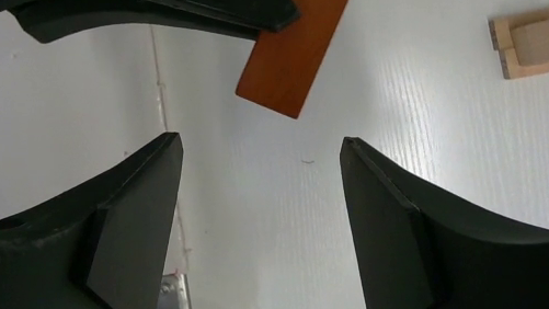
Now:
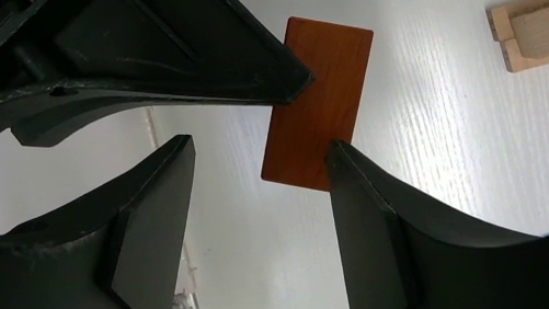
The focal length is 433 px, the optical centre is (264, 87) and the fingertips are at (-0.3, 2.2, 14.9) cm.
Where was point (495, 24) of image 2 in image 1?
[497, 34]
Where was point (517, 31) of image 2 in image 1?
[516, 41]
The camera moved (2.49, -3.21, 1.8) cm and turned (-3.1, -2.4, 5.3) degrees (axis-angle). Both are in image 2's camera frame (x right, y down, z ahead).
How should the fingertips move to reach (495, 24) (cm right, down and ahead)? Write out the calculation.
In image 1: (497, 34)
Lens distortion: small
Without the rotation = (497, 34) rotated by (3.1, 2.4, -5.3) degrees = (516, -14)
Disparity in y = -14 − 24 = -38 px
Pixels from centre = -14 − 87 = -101 px
Depth = (focal length × move down − pixels from centre × move ahead) ÷ disparity = (433 × (-3.21) − (-101) × 1.8) ÷ (-38) = (-1389.93 − (-181.8)) ÷ (-38) = -1208.13 ÷ (-38) = 31.8 cm
Right of the camera ≈ 17.2 cm
Down from the camera ≈ -4.7 cm
From the fingertips = (right, down, depth) − fingertips = (17.2, -4.7, 31.8) − (-0.3, 2.2, 14.9) = (17.5, -6.9, 16.9) cm
Between the fingers? no
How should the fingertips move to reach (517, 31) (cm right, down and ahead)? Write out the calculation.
In image 1: (516, 41)
Lens distortion: small
Without the rotation = (516, 41) rotated by (3.1, 2.4, -5.3) degrees = (537, -9)
Disparity in y = -9 − 31 = -40 px
Pixels from centre = -9 − 87 = -96 px
Depth = (focal length × move down − pixels from centre × move ahead) ÷ disparity = (433 × (-3.21) − (-96) × 1.8) ÷ (-40) = (-1389.93 − (-172.8)) ÷ (-40) = -1217.13 ÷ (-40) = 30.4 cm
Right of the camera ≈ 18.0 cm
Down from the camera ≈ -4.0 cm
From the fingertips = (right, down, depth) − fingertips = (18.0, -4.0, 30.4) − (-0.3, 2.2, 14.9) = (18.3, -6.2, 15.5) cm
Between the fingers? no
